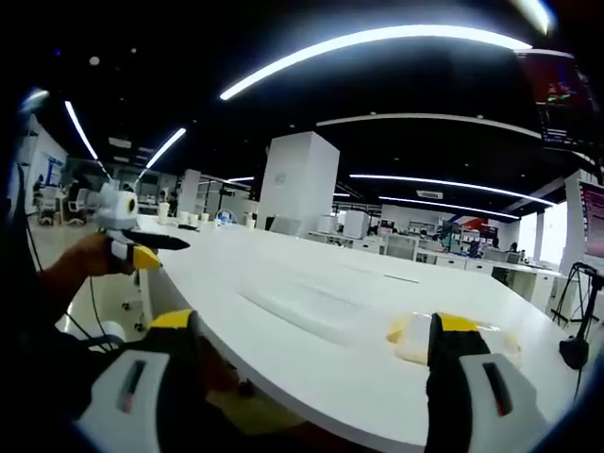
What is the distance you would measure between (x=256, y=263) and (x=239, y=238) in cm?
51.1

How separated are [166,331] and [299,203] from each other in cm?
333.3

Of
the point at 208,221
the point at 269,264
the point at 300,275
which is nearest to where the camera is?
the point at 300,275

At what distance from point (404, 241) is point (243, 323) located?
8.137ft

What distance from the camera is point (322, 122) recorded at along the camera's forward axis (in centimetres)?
314.4

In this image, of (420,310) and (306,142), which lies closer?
(420,310)

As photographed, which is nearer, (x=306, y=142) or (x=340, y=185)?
(x=306, y=142)

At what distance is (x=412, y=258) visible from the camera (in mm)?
2254

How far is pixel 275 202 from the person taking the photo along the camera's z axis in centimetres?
365.5

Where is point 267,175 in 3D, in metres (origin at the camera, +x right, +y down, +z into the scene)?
(-0.902, -1.091, 3.842)

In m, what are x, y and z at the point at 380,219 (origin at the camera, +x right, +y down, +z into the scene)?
(1.895, -0.273, 5.303)

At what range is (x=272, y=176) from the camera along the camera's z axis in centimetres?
377.1

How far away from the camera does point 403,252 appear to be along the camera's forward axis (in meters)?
2.35

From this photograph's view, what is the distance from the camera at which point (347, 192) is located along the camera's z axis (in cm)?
511.6

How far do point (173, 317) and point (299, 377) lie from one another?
0.13 metres

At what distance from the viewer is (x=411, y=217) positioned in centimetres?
511.9

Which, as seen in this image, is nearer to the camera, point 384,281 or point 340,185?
point 384,281

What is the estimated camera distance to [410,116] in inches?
91.40

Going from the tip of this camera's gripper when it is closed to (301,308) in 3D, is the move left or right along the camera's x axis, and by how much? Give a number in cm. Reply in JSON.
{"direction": "left", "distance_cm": 2.9}

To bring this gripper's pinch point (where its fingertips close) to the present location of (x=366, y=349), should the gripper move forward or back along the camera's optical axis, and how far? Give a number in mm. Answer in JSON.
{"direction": "forward", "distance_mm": 76}

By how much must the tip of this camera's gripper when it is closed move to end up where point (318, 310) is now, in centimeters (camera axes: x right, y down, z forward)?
(-0.1, 7.9, 18.6)

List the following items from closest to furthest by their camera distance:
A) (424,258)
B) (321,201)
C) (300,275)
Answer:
(300,275) < (424,258) < (321,201)

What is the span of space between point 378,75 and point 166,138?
5.23 meters

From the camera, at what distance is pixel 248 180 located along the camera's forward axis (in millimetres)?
5497

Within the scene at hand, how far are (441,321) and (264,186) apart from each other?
4.02 meters

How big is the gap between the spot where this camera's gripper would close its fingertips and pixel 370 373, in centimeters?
10.7

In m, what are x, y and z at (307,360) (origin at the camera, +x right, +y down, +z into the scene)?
(-0.005, 0.136, 0.175)
